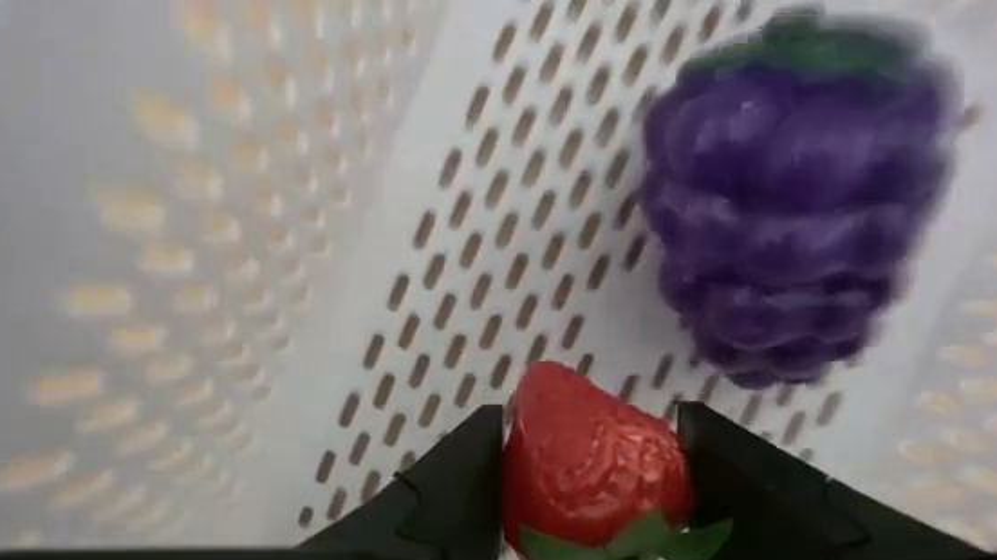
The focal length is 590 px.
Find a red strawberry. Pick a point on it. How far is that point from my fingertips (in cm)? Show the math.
Where the fingertips would meet: pixel (590, 427), depth ≈ 10.9 cm
Red strawberry: pixel (593, 454), depth ≈ 8.8 cm
Ahead = object depth - fingertip depth = 8.8 - 10.9 = -2.1 cm
Right of the fingertips ≈ -0.2 cm
Down from the fingertips ≈ 0.1 cm
Straight-line distance = √(ahead² + right² + down²) = √((-2.1)² + (-0.2)² + 0.1²) = 2.1 cm
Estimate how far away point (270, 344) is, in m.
0.124
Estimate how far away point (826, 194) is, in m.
0.089
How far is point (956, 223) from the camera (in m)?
0.135
